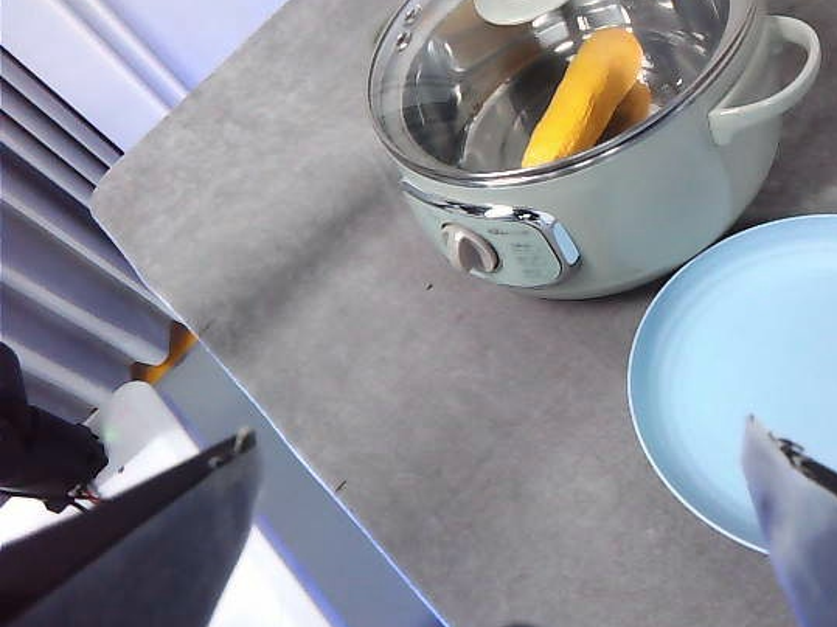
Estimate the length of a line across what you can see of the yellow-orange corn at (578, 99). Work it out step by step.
True span ≈ 3.9 cm
Edge pixels: (557, 87), (609, 119)
Span in the image = √((609 − 557)² + (119 − 87)²) = 61 px
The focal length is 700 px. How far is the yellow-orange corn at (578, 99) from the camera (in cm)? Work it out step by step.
Distance from the camera = focal length × true span / span in the image = 700 × 3.9 / 61 = 44.8 cm
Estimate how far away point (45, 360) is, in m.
1.387
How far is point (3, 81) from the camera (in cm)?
124.4
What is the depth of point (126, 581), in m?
0.089
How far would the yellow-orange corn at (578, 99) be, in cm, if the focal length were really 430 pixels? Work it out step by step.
Distance from the camera = focal length × true span / span in the image = 430 × 3.9 / 61 = 27.5 cm
